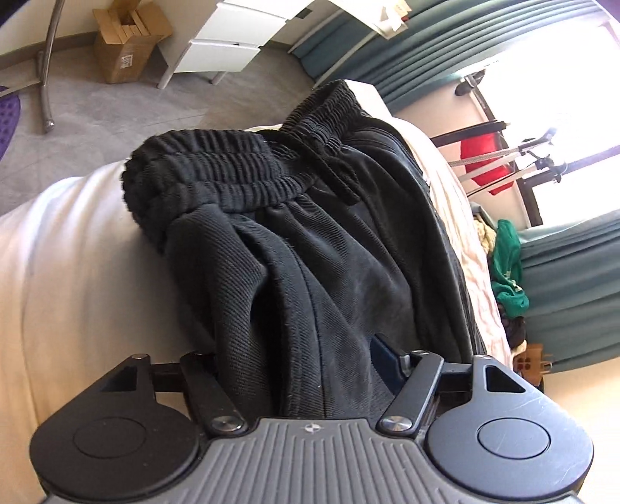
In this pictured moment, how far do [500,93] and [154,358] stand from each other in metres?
2.141

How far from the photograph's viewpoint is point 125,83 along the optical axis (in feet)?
2.466

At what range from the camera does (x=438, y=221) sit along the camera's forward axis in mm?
305

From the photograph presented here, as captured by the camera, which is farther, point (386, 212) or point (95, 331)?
point (386, 212)

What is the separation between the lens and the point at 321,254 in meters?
0.175

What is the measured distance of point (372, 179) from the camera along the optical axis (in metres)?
0.281

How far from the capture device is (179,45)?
0.697 m

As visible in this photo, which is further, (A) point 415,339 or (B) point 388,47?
(B) point 388,47

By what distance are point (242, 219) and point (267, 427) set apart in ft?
0.313

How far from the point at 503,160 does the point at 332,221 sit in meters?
1.392

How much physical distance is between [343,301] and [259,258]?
0.091 meters

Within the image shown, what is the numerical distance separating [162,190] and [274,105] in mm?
1490

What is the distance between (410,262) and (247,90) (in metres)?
1.337

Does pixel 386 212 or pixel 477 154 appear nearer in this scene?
pixel 386 212

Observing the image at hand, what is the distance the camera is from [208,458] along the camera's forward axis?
4.8 centimetres

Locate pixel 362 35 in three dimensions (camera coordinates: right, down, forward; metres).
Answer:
(0.302, -1.416, 1.302)

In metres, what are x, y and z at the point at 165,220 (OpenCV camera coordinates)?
(-0.056, -0.019, 0.100)

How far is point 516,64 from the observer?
115.0 centimetres

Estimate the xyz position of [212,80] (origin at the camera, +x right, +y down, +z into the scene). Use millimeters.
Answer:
(-445, -854, 1040)

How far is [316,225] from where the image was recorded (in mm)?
188

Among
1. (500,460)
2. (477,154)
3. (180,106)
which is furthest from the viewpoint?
(477,154)

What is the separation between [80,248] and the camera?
0.129 meters

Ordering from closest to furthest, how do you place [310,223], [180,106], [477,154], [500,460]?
[500,460] < [310,223] < [180,106] < [477,154]
